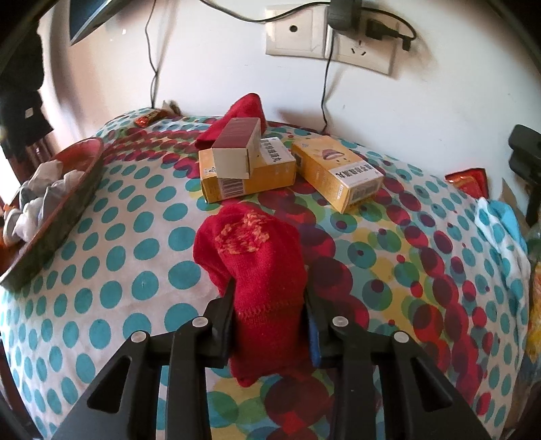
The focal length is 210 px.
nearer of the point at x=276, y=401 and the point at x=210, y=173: point at x=276, y=401
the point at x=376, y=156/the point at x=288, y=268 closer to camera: point at x=288, y=268
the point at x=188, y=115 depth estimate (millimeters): 353
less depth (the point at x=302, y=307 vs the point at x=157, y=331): point at x=302, y=307
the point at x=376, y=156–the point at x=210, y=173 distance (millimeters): 218
